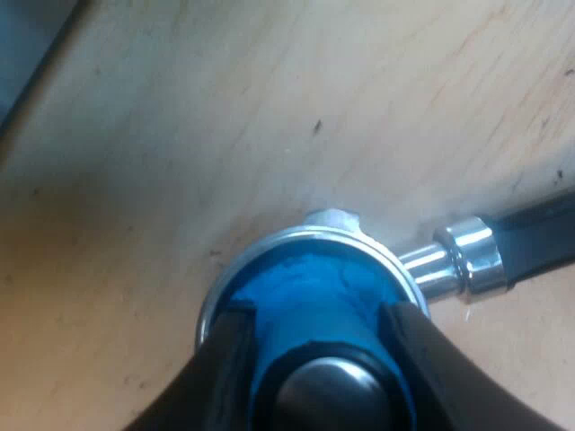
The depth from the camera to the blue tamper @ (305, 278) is 12.6 centimeters.
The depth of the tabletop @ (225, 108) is 15.4 centimeters.
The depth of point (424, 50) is 16.2 centimeters.
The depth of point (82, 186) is 15.0 centimeters.
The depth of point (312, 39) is 15.7 centimeters.
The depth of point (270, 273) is 13.1 centimeters.
